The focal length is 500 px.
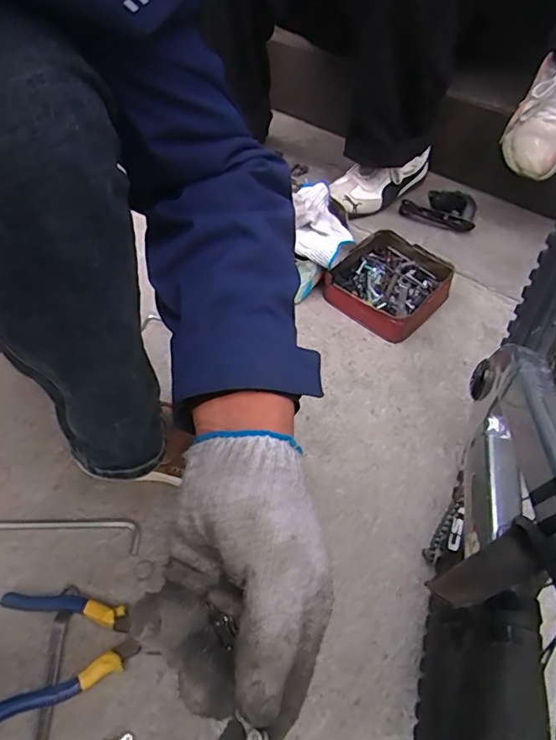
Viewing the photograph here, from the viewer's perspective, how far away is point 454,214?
0.873 metres

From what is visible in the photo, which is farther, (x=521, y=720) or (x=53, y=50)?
(x=53, y=50)

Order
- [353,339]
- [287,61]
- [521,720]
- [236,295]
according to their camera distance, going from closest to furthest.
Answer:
[521,720] < [236,295] < [353,339] < [287,61]

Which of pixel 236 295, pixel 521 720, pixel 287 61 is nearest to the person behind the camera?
pixel 521 720

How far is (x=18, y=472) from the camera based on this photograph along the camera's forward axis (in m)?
0.628

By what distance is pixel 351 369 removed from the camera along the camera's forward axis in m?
0.713

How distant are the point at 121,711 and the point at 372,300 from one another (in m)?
0.593

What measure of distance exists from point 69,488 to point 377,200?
70.6 centimetres

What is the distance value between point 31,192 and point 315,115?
1.023 metres

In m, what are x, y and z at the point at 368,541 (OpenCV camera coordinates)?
(0.102, 0.192, 0.562)

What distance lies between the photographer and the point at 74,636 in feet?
1.686

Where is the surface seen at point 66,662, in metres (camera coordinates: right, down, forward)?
(-0.211, 0.291, 0.501)

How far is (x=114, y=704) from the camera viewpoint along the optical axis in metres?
0.478

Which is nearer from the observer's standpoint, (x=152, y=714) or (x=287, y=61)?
(x=152, y=714)

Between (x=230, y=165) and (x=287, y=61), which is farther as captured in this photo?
(x=287, y=61)

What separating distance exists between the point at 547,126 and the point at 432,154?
0.815 ft

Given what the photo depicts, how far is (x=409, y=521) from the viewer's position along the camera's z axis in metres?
0.576

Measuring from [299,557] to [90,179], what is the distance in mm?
213

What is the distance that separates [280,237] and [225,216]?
4.0 cm

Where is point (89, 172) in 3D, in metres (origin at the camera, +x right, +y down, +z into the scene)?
(-0.095, -0.099, 0.250)

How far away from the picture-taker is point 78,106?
0.764 feet

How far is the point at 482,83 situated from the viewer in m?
0.940

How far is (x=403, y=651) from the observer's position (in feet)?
1.657
